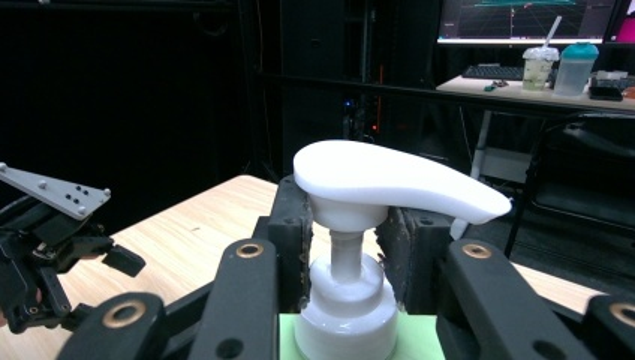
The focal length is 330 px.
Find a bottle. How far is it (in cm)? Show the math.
Pixel: (580, 53)
Edge pixels: (561, 64), (588, 75)
Span in the image = √((588 − 561)² + (75 − 64)²) = 29 px
Actual span ≈ 8.3 cm
Distance from the camera = focal length × actual span / span in the image = 330 × 8.3 / 29 = 94.4 cm
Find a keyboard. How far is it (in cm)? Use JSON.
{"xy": [493, 72], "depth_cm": 134.9}
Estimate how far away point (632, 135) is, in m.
0.89
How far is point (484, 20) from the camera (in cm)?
135.8
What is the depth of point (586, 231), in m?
1.56
